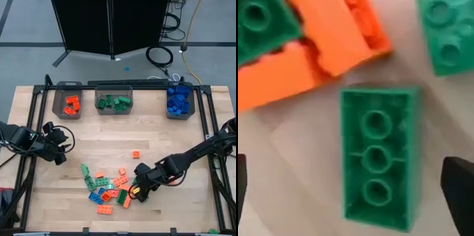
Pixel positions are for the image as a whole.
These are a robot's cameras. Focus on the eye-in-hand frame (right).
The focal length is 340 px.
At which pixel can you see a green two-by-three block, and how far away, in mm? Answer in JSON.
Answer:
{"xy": [378, 158], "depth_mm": 154}

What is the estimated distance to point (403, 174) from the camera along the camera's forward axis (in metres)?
0.151

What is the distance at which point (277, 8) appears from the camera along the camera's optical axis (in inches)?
5.41

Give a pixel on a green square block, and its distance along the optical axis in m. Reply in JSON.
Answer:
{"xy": [470, 21], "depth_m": 0.126}

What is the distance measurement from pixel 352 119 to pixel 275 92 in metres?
0.037

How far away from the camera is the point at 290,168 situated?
0.645ft

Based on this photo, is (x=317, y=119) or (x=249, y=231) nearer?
(x=317, y=119)

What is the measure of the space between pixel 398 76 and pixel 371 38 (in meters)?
0.023

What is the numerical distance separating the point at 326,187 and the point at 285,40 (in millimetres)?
88

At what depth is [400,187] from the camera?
153 mm

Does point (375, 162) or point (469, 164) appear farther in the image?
point (375, 162)

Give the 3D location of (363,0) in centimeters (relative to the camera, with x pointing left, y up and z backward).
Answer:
(-0.3, 5.4, -15.4)

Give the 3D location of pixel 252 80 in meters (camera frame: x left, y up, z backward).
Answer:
(0.049, 0.018, -0.154)

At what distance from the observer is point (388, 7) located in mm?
155

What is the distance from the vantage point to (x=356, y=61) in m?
0.134

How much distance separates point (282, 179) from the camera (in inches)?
7.91

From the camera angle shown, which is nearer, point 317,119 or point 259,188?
point 317,119

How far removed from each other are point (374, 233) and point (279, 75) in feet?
0.326

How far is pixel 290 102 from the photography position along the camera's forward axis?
0.187 metres
